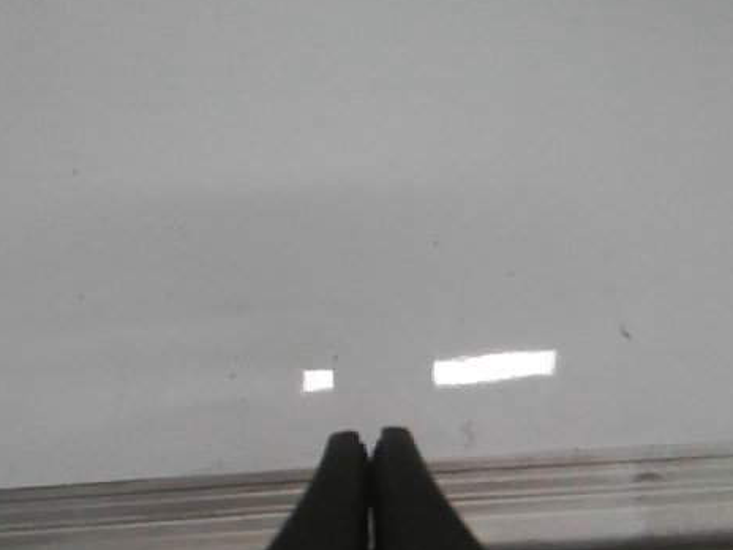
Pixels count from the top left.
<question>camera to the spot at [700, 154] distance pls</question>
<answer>17.7cm</answer>
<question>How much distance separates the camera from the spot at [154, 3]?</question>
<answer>17.8cm</answer>
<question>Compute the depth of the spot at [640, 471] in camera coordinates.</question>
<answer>16.9cm</answer>
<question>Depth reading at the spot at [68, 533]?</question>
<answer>16.9cm</answer>
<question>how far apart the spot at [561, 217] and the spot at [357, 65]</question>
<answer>5.8cm</answer>
